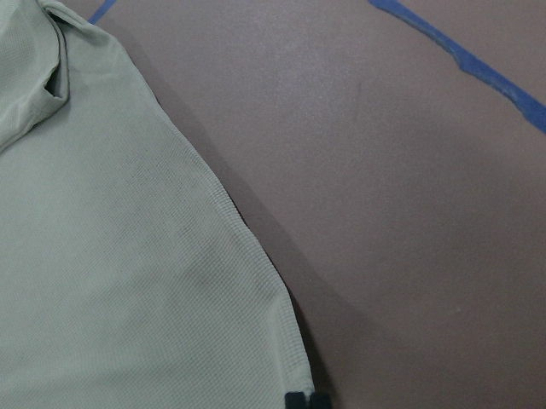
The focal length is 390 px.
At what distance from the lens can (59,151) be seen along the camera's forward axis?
30.3 centimetres

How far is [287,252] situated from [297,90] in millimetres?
97

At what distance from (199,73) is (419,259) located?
0.186m

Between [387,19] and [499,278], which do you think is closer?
[499,278]

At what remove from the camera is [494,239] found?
17.7 cm

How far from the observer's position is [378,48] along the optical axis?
0.223 metres

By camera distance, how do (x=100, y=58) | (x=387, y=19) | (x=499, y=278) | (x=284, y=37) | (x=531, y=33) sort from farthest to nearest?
1. (x=100, y=58)
2. (x=284, y=37)
3. (x=387, y=19)
4. (x=531, y=33)
5. (x=499, y=278)

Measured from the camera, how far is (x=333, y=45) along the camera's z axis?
235 millimetres

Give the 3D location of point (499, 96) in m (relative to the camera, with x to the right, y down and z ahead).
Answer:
(0.110, -0.052, 0.192)

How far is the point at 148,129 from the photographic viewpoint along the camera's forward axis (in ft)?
0.881

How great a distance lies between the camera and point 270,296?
0.204 metres

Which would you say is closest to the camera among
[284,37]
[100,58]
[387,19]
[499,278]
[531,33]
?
[499,278]

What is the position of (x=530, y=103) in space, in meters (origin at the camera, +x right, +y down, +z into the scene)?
(0.121, -0.047, 0.186)

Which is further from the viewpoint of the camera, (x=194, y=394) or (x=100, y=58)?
(x=100, y=58)

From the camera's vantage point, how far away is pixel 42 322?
10.41 inches

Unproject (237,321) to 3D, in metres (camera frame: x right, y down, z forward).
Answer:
(-0.019, 0.063, 0.210)

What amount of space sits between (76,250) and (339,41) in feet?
0.718

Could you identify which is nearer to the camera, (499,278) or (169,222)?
(499,278)

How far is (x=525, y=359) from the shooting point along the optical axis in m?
0.162

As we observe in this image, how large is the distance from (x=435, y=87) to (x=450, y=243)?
0.269 feet

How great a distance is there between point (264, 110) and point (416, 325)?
0.483 feet

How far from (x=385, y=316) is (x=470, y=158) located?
86mm

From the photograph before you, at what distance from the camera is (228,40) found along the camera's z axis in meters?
0.268
